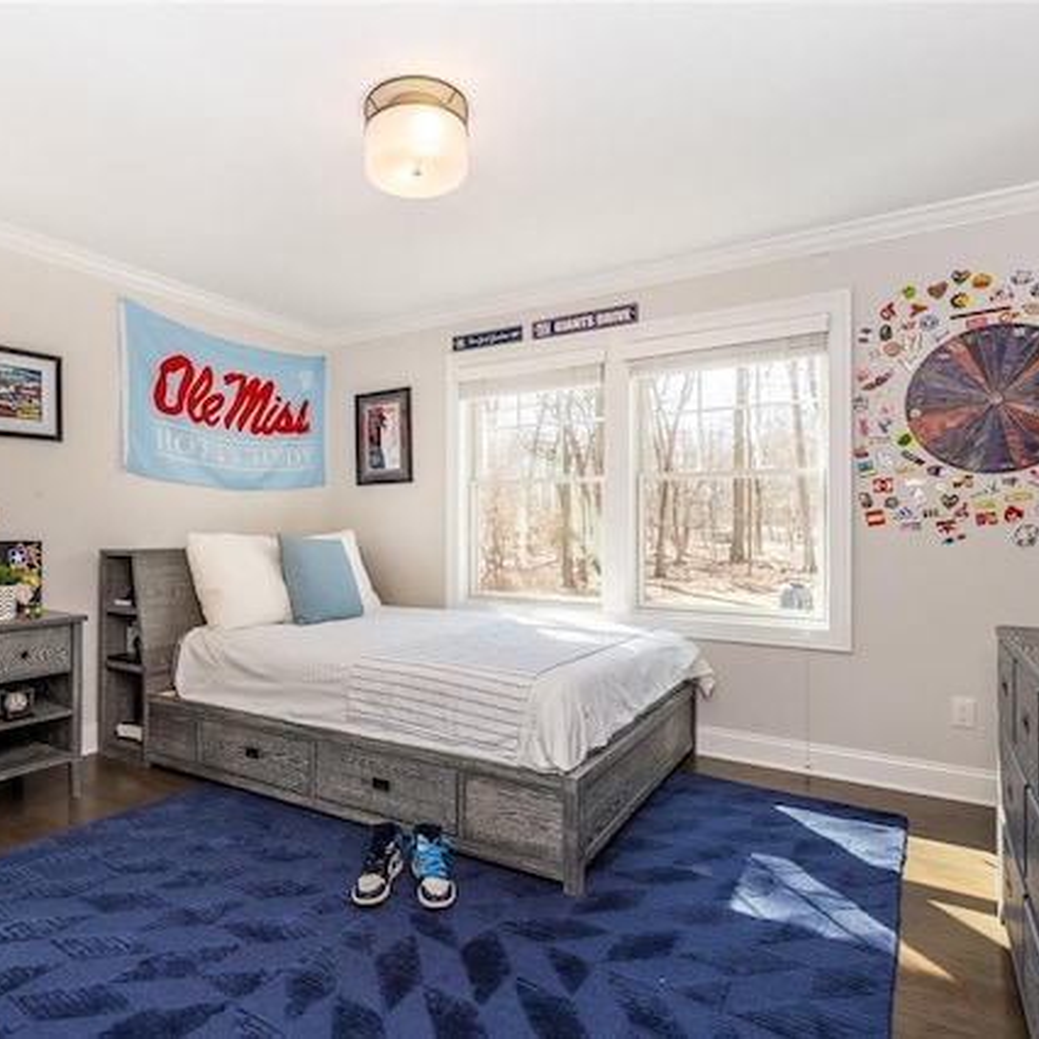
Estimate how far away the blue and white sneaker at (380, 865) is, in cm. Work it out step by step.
Edge pixels: (395, 824), (365, 908)
True size across the line of sight ≈ 28.0 cm
Apparent size = sqrt((395 - 365)^2 + (908 - 824)^2) = 89 px
Focal length ≈ 720 px
Distance = focal length * true size / apparent size = 720 * 28.0 / 89 = 226.5 cm
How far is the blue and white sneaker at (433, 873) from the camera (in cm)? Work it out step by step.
Edge pixels: (423, 824), (439, 910)
True size across the line of sight ≈ 27.2 cm
Apparent size = sqrt((439 - 423)^2 + (910 - 824)^2) = 87 px
Distance = focal length * true size / apparent size = 720 * 27.2 / 87 = 225.1 cm
